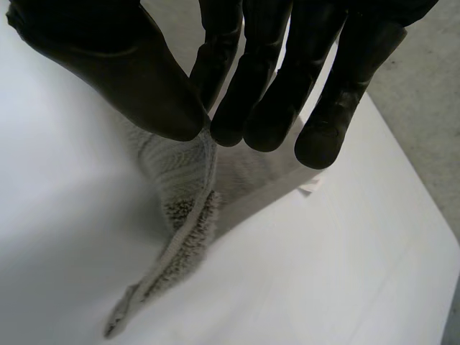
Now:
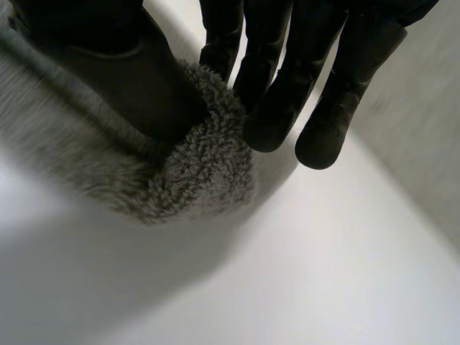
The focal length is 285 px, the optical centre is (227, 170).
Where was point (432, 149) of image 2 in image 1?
[433, 103]
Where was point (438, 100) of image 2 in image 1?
[447, 58]
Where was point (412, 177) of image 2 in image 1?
[412, 127]
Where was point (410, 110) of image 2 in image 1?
[421, 65]
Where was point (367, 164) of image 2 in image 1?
[372, 112]
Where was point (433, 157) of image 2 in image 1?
[433, 111]
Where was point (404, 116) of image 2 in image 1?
[414, 71]
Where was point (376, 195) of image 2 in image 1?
[371, 138]
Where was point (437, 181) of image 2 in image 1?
[432, 132]
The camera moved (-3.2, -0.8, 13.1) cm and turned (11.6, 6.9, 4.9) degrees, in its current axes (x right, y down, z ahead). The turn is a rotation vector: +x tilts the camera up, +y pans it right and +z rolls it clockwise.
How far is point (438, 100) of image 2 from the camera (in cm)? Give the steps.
Match in image 1: (447, 58)
Lens distortion: small
Corrected for the turn = (447, 58) rotated by (-11.6, -6.9, -4.9) degrees = (380, 112)
Disparity in x = 380 - 438 = -58 px
Pixels from centre = 380 - 227 = 153 px
Depth = (focal length × move right - pixels from centre × move ahead) / disparity = (285 × (-3.2) - 153 × 13.1) / (-58) = (-912 - 2004.3) / (-58) = -2916.3 / (-58) = 50.3 cm
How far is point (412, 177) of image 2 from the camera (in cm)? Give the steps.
Match in image 1: (412, 127)
Lens distortion: small
Corrected for the turn = (412, 127) rotated by (-11.6, -6.9, -4.9) degrees = (363, 173)
Disparity in x = 363 - 412 = -49 px
Pixels from centre = 363 - 227 = 136 px
Depth = (focal length × move right - pixels from centre × move ahead) / disparity = (285 × (-3.2) - 136 × 13.1) / (-49) = (-912 - 1781.6) / (-49) = -2693.6 / (-49) = 55.0 cm
